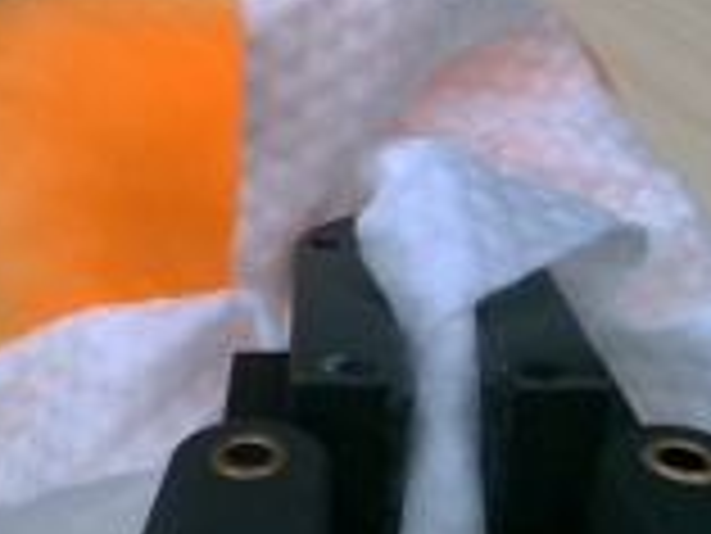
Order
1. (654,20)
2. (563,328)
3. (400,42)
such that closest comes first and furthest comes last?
(563,328)
(400,42)
(654,20)

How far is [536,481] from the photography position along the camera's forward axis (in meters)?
0.08

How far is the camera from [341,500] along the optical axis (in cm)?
7.7

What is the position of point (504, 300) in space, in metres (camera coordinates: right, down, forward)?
(0.013, 0.003, 0.088)

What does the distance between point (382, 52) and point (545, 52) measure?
3.1cm

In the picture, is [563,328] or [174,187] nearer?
[563,328]

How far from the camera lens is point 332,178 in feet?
0.36

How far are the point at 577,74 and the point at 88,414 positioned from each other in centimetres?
8.0

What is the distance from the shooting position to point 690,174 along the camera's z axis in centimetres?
27.2

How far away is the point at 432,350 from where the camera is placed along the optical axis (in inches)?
3.40

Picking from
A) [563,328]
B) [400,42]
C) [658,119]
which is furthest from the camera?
[658,119]

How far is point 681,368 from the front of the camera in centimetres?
9.9

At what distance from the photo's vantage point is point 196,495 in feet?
0.21

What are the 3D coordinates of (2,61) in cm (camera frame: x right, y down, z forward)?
(-4.7, -2.8, 12.8)

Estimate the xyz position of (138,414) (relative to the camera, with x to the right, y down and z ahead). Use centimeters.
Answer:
(-2.2, 1.5, 9.7)

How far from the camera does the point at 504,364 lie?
7.8cm

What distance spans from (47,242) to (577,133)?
71mm

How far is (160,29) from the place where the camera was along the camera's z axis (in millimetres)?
123

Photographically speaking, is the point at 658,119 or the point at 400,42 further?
the point at 658,119

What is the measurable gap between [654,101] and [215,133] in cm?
21.3

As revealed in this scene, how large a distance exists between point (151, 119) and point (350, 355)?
0.06 metres

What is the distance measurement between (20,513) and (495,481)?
0.04 m
